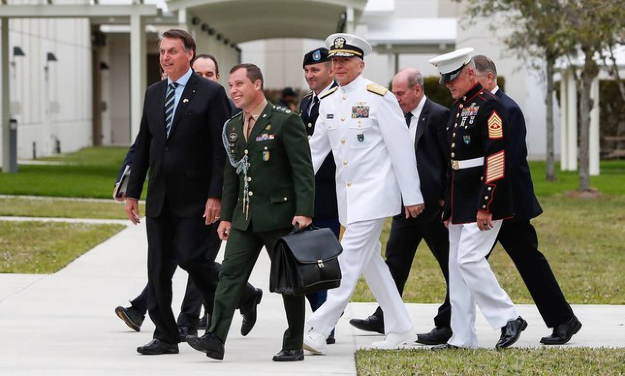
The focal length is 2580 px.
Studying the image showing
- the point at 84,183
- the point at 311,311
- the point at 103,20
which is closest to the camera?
the point at 311,311

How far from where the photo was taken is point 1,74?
59.9 meters

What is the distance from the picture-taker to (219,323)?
46.4 feet

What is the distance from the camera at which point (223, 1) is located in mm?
49469

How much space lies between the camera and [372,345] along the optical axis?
1547 cm

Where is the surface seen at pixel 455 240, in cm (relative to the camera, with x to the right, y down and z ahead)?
(85, 31, 1541)

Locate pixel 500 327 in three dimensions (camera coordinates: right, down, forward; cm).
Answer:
(111, 82, 1517)

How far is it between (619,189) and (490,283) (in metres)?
36.4

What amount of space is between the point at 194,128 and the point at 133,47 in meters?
36.6

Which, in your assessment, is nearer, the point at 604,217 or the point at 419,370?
the point at 419,370

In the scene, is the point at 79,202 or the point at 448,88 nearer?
the point at 448,88

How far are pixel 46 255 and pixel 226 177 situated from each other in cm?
1084

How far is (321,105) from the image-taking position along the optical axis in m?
15.5

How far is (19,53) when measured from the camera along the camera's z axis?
66.3 meters

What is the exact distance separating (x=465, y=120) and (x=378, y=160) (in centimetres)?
57

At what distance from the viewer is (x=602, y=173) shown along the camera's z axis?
6316 cm

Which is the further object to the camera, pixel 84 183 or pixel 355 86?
pixel 84 183

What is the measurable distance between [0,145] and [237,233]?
49.4m

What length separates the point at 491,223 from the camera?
48.4ft

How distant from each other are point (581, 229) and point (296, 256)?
21.0 m

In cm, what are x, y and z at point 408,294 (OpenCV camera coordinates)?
(80, 88, 2130)

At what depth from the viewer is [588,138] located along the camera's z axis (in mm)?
48437

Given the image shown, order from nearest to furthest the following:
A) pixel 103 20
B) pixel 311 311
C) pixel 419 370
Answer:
1. pixel 419 370
2. pixel 311 311
3. pixel 103 20
